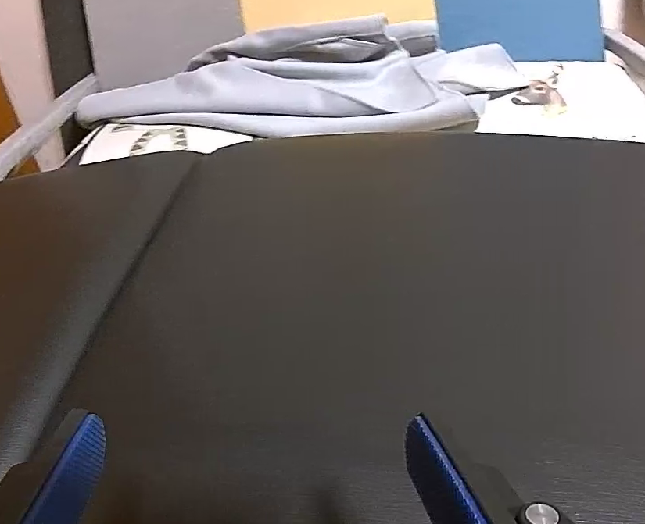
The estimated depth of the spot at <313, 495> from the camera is 196 mm.
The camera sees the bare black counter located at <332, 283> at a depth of 304 mm.
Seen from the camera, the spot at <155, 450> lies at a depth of 220 mm.
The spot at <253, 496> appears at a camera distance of 197 mm.
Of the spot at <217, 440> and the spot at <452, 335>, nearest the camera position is the spot at <217, 440>.
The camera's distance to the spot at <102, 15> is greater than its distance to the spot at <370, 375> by 632 mm.
